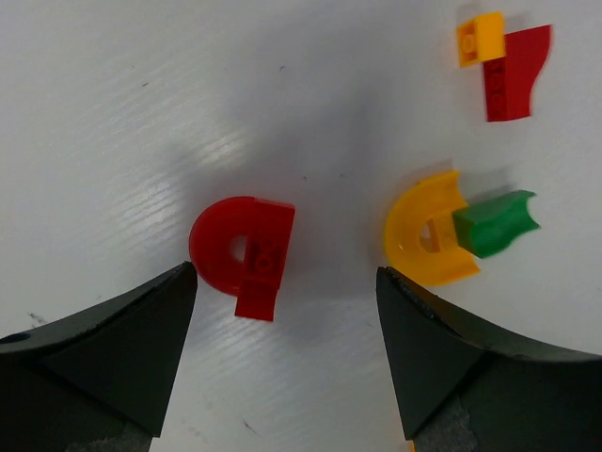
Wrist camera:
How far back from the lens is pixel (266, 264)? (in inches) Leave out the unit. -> 6
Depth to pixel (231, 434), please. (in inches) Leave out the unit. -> 7
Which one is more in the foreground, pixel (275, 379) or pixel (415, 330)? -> pixel (415, 330)
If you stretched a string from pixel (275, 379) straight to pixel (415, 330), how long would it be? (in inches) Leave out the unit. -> 4
